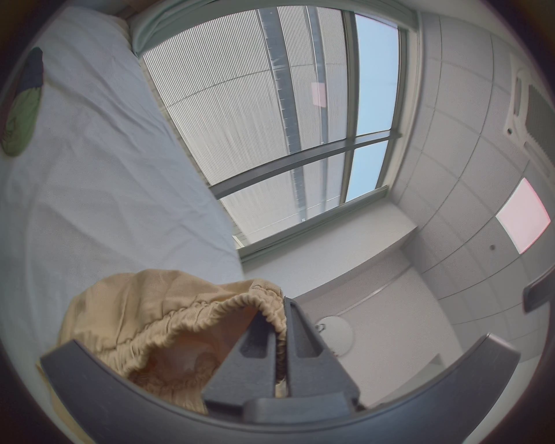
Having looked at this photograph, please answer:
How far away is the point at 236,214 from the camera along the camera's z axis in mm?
1633

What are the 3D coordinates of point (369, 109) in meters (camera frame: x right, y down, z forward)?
(1.080, -1.321, 1.311)

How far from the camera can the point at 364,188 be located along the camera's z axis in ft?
7.274

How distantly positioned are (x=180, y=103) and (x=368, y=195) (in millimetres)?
2669

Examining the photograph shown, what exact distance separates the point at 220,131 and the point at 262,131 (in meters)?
0.360

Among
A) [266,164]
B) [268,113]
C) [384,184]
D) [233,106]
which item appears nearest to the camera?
[233,106]

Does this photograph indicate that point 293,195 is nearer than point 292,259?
Yes

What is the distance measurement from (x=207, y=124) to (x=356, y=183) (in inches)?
81.36

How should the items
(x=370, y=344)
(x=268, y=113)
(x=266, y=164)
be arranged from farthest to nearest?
(x=370, y=344), (x=266, y=164), (x=268, y=113)

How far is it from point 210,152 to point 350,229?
6.848 feet

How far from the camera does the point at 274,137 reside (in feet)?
4.169

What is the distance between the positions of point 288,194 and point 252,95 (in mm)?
1068

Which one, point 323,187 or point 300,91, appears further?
point 323,187

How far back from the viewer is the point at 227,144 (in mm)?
1149

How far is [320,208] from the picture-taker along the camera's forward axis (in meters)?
2.148

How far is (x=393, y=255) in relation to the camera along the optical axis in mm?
2463

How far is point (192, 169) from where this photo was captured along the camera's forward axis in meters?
0.999

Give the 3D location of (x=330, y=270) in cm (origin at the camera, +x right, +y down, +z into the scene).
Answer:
(70.1, 63.3, 186.0)

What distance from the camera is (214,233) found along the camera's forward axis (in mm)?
971

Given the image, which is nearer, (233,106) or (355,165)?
(233,106)

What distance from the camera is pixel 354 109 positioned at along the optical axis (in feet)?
3.959

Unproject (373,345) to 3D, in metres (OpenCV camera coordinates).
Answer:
(1.531, 1.958, 1.694)

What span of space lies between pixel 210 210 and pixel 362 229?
6.916 feet
